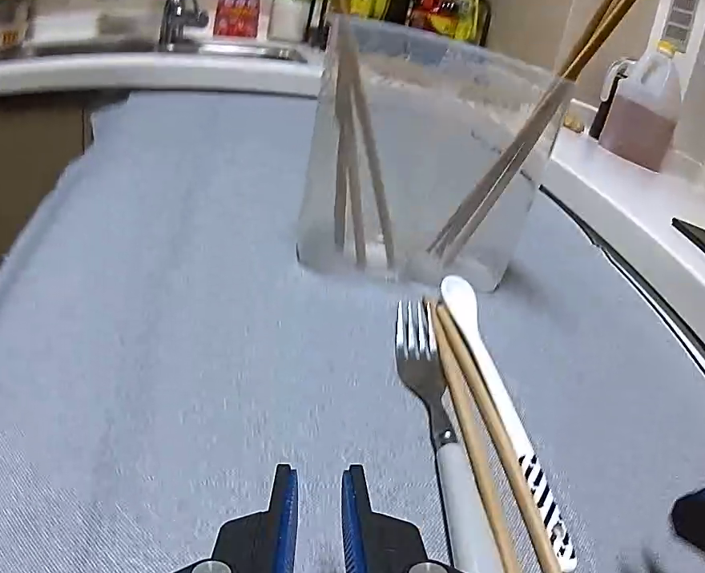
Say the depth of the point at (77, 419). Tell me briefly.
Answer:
The depth of the point at (77, 419) is 173 mm.
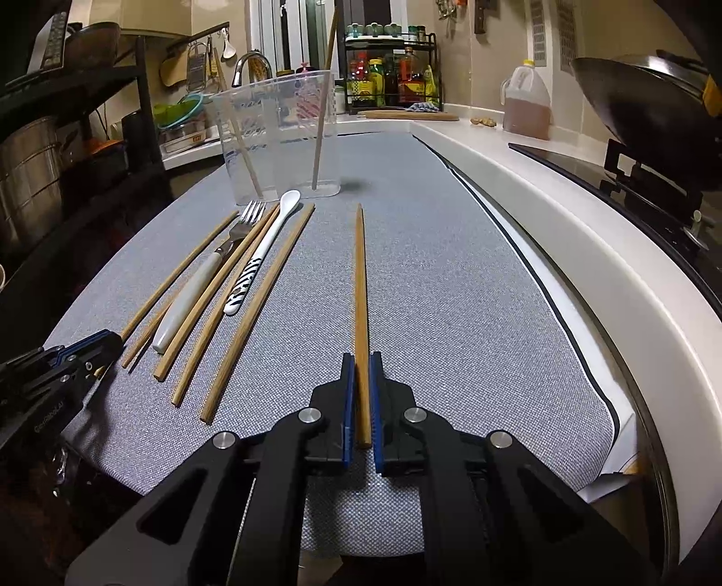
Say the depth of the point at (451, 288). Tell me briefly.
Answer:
The depth of the point at (451, 288) is 175 mm.
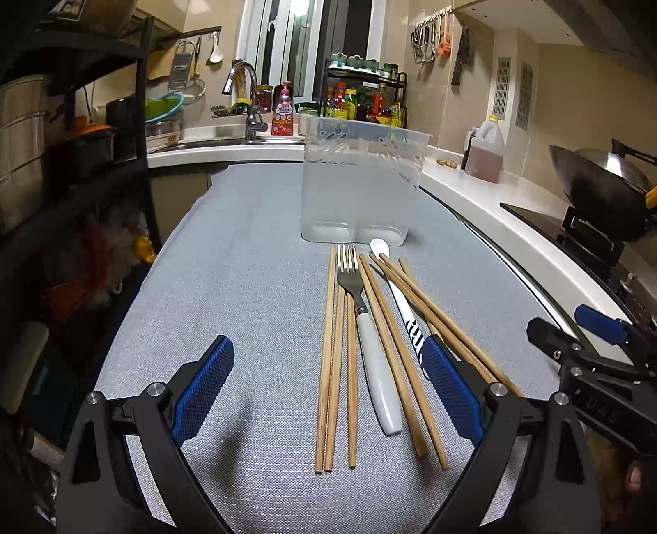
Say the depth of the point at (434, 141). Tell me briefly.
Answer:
The depth of the point at (434, 141) is 855 mm.
